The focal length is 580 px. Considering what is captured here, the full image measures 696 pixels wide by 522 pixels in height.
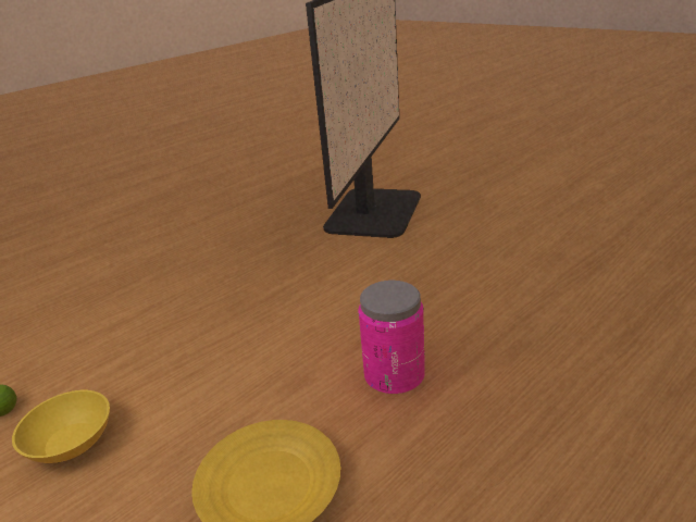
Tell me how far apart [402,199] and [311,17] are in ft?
1.716

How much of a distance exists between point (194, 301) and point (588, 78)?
1.723m

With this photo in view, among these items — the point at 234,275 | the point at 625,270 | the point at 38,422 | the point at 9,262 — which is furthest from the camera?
the point at 9,262

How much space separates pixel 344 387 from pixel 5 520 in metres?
0.413

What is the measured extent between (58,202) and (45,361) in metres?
0.696

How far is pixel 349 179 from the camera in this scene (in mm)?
1044

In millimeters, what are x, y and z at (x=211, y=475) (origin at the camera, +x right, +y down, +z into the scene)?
(-153, 241, 647)

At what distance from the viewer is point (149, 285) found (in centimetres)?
105.3

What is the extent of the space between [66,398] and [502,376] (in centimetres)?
57.5

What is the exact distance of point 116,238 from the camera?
1237 millimetres

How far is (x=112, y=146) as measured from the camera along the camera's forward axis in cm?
183.6

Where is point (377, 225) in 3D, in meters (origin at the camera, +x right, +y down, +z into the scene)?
(0.060, -0.071, 1.165)

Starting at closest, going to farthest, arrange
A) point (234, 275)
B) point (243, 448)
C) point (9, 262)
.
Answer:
1. point (243, 448)
2. point (234, 275)
3. point (9, 262)

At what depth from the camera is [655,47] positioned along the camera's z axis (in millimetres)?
2432

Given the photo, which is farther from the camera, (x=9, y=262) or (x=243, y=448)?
(x=9, y=262)

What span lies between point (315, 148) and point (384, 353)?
103.9 cm

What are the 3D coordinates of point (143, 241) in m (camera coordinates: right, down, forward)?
(-0.431, -0.040, 1.213)

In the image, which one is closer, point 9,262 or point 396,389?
point 396,389

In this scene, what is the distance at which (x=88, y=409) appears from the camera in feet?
2.477

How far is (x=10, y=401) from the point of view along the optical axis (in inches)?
30.28

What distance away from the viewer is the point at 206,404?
2.521 ft

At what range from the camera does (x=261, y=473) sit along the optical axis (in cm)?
65.5

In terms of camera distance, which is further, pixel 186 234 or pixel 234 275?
pixel 186 234
